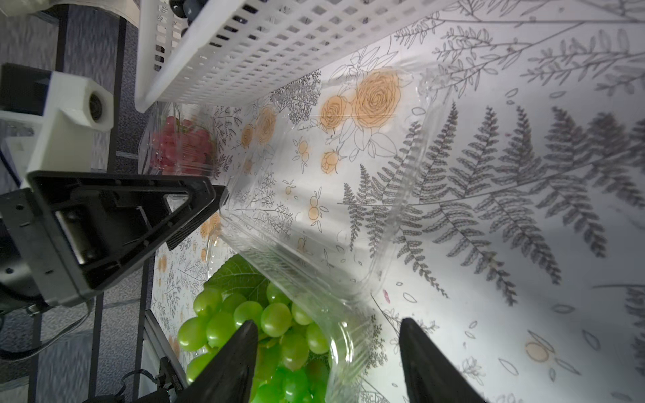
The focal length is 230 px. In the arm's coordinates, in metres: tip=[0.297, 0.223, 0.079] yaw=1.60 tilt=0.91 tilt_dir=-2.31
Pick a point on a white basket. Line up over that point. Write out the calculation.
White basket: pixel (249, 45)
Where the gripper would land: (398, 298)
Error right in the image ≈ -0.064 m
Error up in the image ≈ 0.156 m
Image right, in the arm's axes = (cos(yaw), sin(yaw)) = (cos(1.60), sin(1.60)) = (-0.029, 1.000)
Image up, in the arm's axes = (-sin(yaw), cos(yaw)) = (-1.000, -0.029)
Move = error right · image right + error up · image up = -0.064 · (-0.029, 1.000) + 0.156 · (-1.000, -0.029) = (-0.154, -0.069) m
Target = tip + move = (0.297, 0.223) + (-0.154, -0.069) = (0.143, 0.154) m
Length of the move = √((-0.154)² + (-0.069)²) = 0.169 m
Lined up to begin with (within 0.02 m)? 0.169 ≥ 0.02, so no
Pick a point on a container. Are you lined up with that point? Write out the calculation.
Container: pixel (285, 227)
Where the gripper would land: (398, 298)
Error right in the image ≈ -0.117 m
Error up in the image ≈ 0.043 m
Image right, in the arm's axes = (cos(yaw), sin(yaw)) = (cos(1.60), sin(1.60)) = (-0.029, 1.000)
Image up, in the arm's axes = (-sin(yaw), cos(yaw)) = (-1.000, -0.029)
Move = error right · image right + error up · image up = -0.117 · (-0.029, 1.000) + 0.043 · (-1.000, -0.029) = (-0.040, -0.118) m
Target = tip + move = (0.297, 0.223) + (-0.040, -0.118) = (0.257, 0.105) m
Length of the move = √((-0.040)² + (-0.118)²) = 0.125 m
Lined up (within 0.02 m)? 0.125 ≥ 0.02, so no
